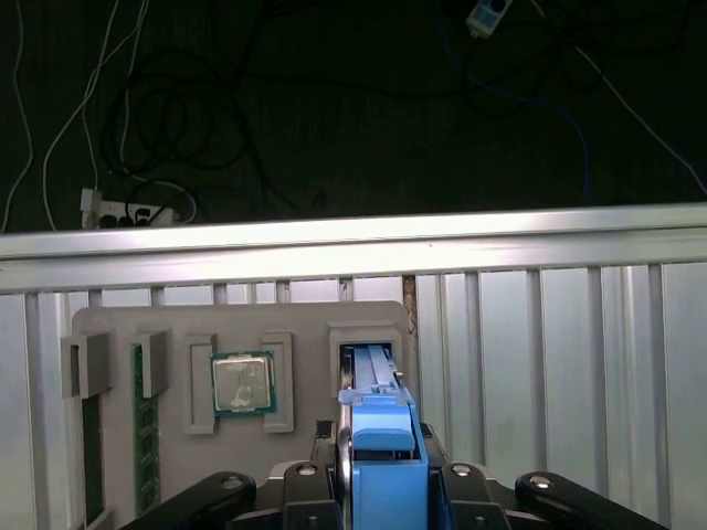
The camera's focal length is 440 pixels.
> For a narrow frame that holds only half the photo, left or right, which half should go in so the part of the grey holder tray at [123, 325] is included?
left
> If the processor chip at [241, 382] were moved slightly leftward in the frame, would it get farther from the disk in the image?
yes
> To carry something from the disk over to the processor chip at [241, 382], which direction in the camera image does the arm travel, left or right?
left
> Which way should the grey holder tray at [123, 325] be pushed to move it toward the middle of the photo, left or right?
right
